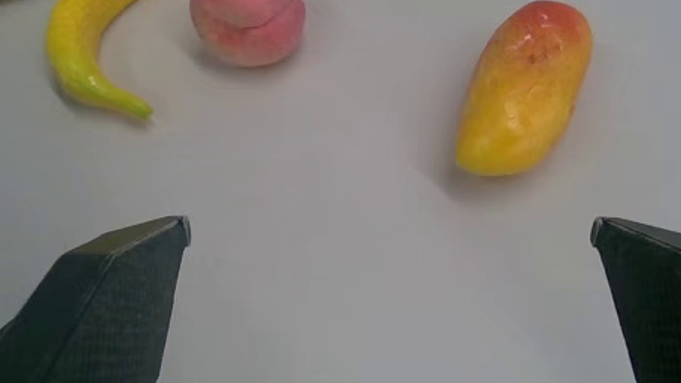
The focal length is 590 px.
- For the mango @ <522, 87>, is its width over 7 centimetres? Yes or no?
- no
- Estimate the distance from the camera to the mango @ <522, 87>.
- Around 26.5 centimetres.
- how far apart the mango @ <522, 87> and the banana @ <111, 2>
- Close to 24.1 centimetres.
